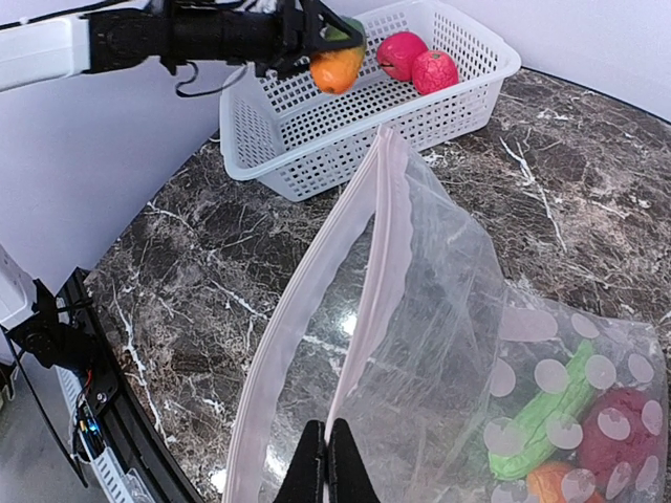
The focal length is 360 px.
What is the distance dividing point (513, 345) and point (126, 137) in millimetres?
648

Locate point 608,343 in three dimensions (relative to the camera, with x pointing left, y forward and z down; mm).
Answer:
(-245, 237, 79)

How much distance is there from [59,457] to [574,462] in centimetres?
63.0

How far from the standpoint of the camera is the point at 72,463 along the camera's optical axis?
0.358 meters

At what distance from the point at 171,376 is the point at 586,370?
42.8 centimetres

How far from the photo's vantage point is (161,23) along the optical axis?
0.826ft

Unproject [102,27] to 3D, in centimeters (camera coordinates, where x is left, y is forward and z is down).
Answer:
(19.1, 22.4, -19.2)

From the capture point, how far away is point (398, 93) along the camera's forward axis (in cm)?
49.0

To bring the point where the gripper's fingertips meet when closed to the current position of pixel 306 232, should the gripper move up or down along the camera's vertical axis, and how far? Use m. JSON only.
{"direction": "up", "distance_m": 0.075}

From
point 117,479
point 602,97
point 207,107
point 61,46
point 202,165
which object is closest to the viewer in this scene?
point 61,46

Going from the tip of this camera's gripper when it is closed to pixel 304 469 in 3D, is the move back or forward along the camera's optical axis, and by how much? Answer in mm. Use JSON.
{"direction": "back", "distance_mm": 25}

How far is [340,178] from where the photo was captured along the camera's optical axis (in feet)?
1.380

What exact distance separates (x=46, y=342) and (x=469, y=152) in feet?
1.884

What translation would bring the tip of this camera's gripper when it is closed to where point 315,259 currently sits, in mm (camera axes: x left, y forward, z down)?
(5, 49, -49)

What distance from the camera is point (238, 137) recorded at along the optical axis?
40.8 centimetres

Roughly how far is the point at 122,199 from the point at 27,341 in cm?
34.1

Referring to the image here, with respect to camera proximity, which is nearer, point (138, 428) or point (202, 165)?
point (138, 428)

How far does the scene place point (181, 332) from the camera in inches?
16.14

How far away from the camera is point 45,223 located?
1.638ft

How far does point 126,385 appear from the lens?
0.398m

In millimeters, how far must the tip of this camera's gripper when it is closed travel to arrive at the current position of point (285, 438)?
245

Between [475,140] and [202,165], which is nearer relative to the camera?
[475,140]

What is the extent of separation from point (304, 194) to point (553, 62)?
0.438 meters

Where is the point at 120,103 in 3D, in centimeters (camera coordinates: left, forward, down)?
(35.2, 51.0, -25.5)

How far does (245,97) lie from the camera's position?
500mm

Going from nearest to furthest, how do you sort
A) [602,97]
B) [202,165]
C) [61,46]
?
[61,46], [602,97], [202,165]

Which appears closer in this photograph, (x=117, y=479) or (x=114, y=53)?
(x=114, y=53)
